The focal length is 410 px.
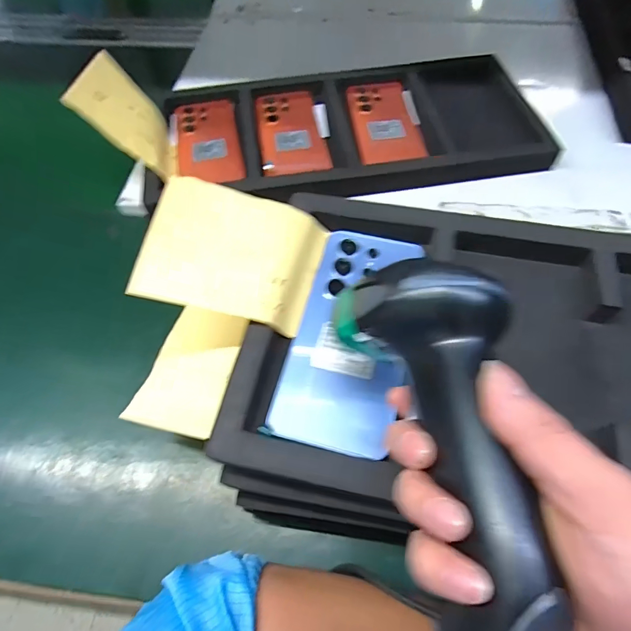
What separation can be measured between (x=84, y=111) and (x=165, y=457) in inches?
14.41

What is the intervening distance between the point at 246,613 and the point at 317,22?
85.0 centimetres

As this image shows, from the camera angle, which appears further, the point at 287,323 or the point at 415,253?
the point at 415,253

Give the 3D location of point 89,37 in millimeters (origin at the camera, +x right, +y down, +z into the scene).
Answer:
(-416, -513, 748)

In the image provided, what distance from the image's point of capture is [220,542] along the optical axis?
322 mm

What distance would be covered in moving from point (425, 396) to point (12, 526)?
0.356 meters

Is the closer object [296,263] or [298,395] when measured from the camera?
[298,395]

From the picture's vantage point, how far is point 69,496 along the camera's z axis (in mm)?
341

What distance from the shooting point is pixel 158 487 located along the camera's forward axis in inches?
13.58

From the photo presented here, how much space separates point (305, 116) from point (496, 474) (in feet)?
1.703

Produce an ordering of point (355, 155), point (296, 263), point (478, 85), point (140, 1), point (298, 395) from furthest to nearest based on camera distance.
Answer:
point (140, 1), point (478, 85), point (355, 155), point (296, 263), point (298, 395)

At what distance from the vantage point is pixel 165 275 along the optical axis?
0.263m

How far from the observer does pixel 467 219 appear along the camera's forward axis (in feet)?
1.060

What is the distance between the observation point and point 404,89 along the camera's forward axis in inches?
22.41

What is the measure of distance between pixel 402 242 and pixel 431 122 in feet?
0.908

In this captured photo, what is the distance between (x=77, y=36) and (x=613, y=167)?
2.956ft

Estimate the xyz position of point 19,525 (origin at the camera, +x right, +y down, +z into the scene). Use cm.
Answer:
(-24.0, 17.0, 32.8)

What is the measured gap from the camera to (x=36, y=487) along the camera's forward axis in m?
0.344

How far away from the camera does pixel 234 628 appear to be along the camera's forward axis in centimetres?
23.3

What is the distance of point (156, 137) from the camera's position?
1.604ft

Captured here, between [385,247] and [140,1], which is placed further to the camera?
[140,1]

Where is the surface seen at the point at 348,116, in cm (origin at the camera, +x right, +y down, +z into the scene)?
(4.4, -26.4, 53.8)

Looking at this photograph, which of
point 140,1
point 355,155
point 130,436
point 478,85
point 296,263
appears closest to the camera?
point 296,263
